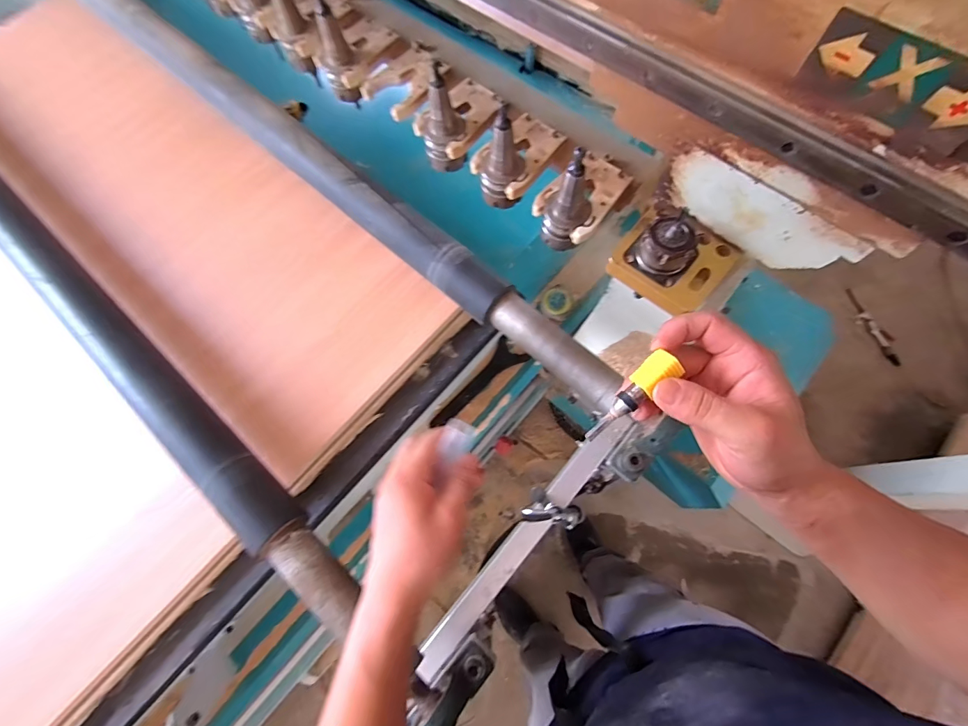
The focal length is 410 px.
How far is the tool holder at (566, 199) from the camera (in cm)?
41.2
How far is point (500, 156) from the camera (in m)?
0.412
